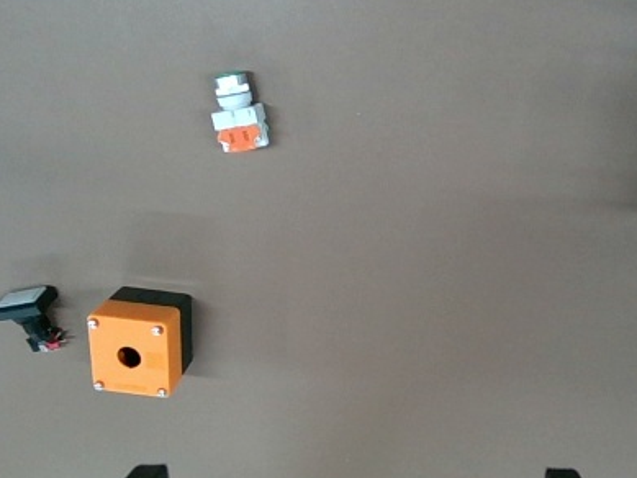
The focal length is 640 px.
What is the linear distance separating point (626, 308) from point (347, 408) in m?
0.29

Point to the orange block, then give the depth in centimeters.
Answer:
(136,347), 58.2 centimeters

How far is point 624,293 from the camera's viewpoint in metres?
0.55

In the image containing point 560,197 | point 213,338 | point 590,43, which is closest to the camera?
point 590,43

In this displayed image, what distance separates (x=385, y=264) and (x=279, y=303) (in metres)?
0.11

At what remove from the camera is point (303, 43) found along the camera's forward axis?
0.53 meters

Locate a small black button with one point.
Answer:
(25, 311)

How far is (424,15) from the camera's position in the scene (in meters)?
0.51

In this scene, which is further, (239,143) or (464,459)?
(464,459)

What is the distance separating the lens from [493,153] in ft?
1.75

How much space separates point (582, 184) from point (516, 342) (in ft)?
0.54

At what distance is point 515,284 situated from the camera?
56.8 cm

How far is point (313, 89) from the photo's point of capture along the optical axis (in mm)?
540

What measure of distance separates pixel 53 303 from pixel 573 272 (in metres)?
0.50

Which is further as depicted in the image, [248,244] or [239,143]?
[248,244]

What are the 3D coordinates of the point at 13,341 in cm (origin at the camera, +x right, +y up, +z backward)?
(-30.6, -10.4, -67.7)

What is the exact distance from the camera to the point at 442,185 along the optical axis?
0.55 m

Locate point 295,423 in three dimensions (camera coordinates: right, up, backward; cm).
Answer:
(-2.3, -19.1, -65.8)

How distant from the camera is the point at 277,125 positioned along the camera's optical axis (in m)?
0.56
